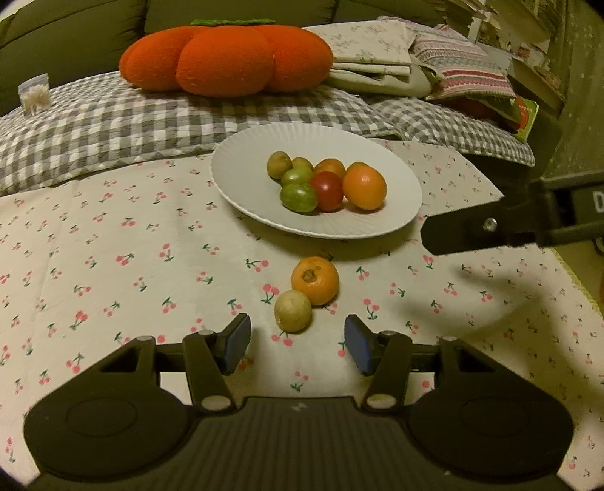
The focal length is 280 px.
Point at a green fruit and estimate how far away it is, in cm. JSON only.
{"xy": [298, 196], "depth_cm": 24.0}
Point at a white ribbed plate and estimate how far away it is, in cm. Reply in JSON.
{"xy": [238, 167], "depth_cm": 27.3}
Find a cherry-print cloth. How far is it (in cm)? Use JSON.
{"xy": [110, 258], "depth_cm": 20.7}
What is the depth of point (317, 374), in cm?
16.8
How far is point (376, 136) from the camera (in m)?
0.391
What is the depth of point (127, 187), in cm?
27.7
